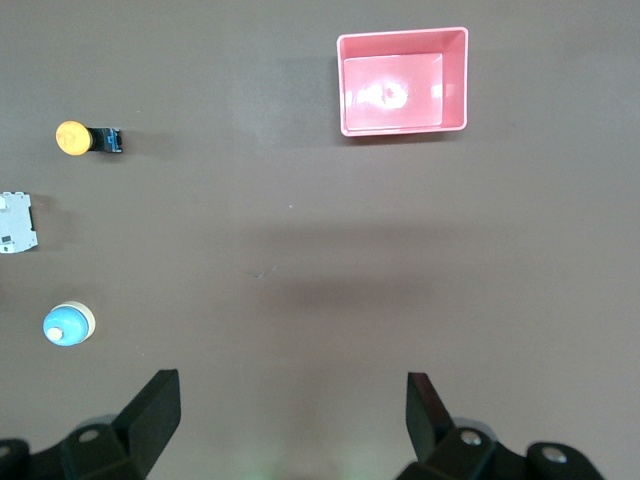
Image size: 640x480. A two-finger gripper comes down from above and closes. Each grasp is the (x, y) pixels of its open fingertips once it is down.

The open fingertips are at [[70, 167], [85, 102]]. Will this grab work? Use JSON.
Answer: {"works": true}

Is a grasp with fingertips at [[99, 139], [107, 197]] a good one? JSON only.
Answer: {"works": false, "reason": "finger_hits_object"}

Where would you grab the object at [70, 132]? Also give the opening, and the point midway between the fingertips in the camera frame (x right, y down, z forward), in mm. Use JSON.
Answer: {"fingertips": [[86, 114], [88, 163]], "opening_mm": 59, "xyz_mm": [-290, -126, 472]}

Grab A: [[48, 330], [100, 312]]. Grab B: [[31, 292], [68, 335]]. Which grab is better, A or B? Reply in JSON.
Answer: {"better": "A", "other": "finger_hits_object"}

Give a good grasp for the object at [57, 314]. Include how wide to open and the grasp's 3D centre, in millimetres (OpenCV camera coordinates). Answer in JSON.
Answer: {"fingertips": [[56, 299], [91, 342]], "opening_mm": 81, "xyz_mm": [-367, 118, 567]}

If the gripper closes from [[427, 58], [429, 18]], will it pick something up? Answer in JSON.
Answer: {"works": true}

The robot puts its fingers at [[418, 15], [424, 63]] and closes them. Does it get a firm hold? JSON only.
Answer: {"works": true}

